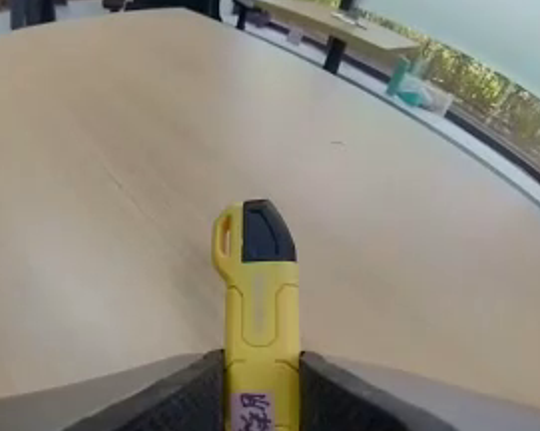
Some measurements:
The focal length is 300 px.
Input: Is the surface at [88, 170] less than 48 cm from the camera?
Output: yes
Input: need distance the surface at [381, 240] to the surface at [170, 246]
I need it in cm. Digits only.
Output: 16.6
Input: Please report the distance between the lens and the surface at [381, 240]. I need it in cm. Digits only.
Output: 24.2
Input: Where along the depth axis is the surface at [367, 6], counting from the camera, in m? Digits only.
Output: 1.703
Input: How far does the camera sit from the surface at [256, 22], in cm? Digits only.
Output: 219.3
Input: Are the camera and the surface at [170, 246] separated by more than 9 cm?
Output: yes
